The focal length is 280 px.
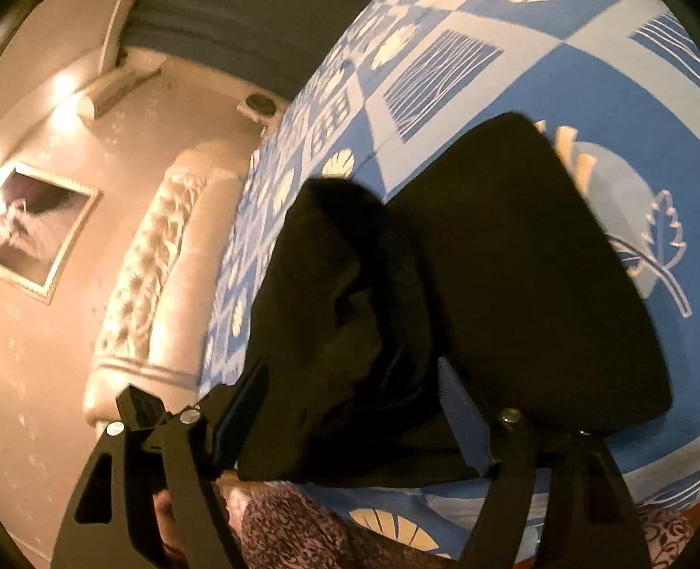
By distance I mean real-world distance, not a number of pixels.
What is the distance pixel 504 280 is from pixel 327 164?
382 mm

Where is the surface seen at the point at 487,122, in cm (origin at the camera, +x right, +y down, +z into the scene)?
(9.2, -10.9, 15.0)

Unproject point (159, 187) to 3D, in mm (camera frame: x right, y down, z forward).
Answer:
(-1265, -647, 1465)

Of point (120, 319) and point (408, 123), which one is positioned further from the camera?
point (120, 319)

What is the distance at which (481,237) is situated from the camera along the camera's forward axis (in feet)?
0.458

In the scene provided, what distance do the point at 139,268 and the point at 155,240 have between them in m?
0.196

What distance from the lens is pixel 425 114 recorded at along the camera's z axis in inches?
9.23

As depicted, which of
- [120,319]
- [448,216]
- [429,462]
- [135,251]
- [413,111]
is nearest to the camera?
[429,462]

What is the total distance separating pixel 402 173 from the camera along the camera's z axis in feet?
0.790

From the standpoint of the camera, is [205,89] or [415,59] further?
[205,89]

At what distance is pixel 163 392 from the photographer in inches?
35.78

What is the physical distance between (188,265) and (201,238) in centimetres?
17.6

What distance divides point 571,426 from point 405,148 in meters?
0.259

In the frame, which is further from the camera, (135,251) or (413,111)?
(135,251)

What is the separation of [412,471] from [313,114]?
81.7 centimetres

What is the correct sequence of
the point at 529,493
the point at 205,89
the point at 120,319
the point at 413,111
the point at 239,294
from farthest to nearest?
the point at 205,89 > the point at 120,319 > the point at 239,294 > the point at 413,111 > the point at 529,493

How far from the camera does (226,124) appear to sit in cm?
216.0

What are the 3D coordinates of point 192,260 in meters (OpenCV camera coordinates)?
(-0.795, -0.123, 1.253)

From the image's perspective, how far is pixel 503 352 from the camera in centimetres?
11.3

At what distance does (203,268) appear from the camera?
1.255 metres

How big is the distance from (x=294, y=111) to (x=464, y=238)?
1.342 m

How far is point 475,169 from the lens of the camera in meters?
0.152

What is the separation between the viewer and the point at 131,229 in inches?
54.30
